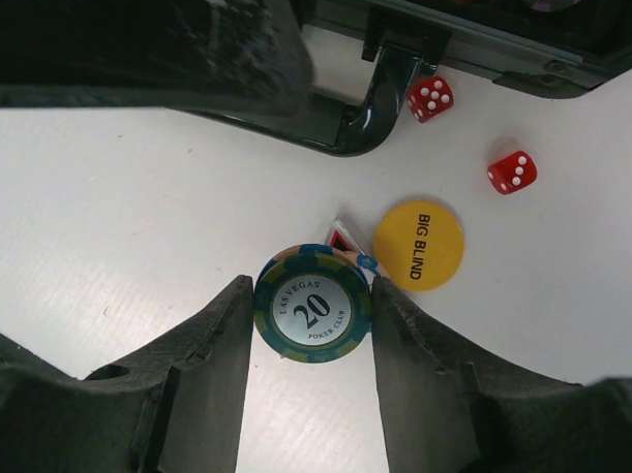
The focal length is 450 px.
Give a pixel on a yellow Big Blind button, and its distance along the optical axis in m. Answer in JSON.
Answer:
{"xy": [420, 245], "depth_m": 0.235}

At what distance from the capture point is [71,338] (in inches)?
9.28

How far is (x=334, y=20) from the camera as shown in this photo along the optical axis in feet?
0.691

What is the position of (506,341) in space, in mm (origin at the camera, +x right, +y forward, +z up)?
(103, 240, -57)

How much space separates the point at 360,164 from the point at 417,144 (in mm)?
32

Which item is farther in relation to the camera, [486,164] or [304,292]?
[486,164]

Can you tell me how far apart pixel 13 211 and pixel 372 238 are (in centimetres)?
19.0

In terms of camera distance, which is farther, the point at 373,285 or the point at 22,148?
the point at 22,148

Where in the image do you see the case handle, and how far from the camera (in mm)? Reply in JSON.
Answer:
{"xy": [363, 125], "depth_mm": 214}

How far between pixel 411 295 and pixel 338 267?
0.352 feet

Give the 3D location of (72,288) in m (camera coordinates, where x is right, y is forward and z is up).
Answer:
(-0.129, 0.235, -0.028)

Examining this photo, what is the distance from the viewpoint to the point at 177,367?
7.6cm

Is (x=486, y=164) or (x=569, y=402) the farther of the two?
(x=486, y=164)

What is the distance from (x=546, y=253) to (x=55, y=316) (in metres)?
0.265

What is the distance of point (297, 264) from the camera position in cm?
14.4

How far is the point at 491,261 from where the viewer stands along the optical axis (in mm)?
239

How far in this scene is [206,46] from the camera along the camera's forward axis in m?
0.079

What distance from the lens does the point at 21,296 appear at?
0.235 metres

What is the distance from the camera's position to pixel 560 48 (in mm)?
188
